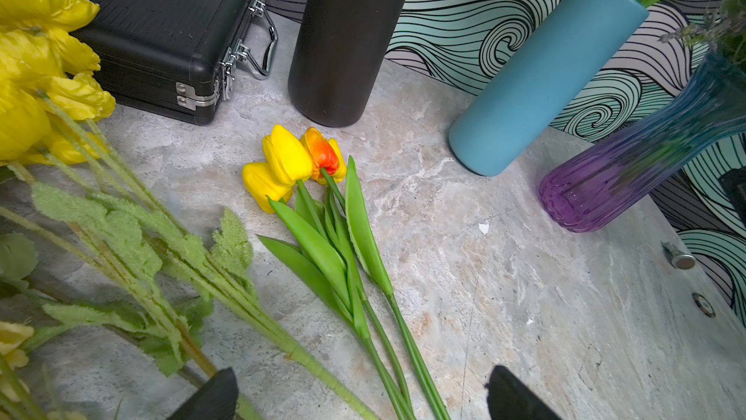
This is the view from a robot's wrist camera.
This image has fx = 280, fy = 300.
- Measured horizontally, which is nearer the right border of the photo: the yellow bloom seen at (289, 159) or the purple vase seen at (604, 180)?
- the purple vase
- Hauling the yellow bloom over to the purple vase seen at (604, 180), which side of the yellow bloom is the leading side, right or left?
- right
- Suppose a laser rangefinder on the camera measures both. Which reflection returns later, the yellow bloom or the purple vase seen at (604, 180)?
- the purple vase
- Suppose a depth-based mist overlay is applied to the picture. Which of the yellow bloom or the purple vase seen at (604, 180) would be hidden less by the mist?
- the yellow bloom
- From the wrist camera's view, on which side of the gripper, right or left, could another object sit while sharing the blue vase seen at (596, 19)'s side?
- right
